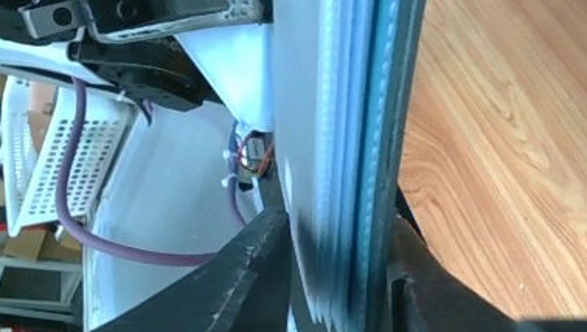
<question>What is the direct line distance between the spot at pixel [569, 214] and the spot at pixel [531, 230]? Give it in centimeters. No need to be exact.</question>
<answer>Around 2cm, point to point.</answer>
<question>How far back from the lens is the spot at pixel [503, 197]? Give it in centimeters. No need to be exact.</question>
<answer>30cm.</answer>
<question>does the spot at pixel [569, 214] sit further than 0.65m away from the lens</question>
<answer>no</answer>
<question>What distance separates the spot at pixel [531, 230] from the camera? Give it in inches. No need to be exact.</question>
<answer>11in or so.</answer>
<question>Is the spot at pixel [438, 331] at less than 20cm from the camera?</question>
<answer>yes</answer>
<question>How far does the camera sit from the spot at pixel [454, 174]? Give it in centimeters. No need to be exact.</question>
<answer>Approximately 34cm.</answer>
